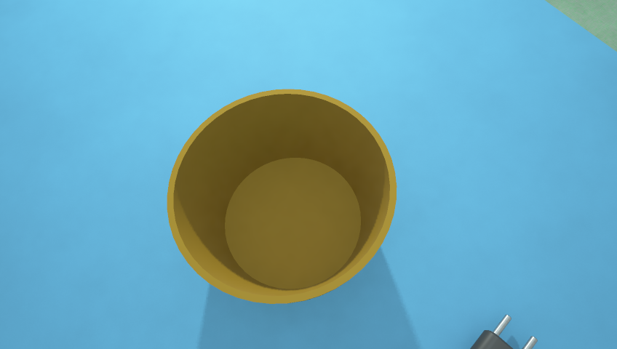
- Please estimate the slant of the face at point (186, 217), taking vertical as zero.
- 9 deg.
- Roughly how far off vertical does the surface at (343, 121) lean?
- 8 deg.
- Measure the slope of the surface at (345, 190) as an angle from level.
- 0 deg.
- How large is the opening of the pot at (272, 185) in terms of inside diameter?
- 0.132 meters.
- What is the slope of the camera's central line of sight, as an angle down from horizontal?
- 66 deg.
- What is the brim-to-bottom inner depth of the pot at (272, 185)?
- 0.070 meters.
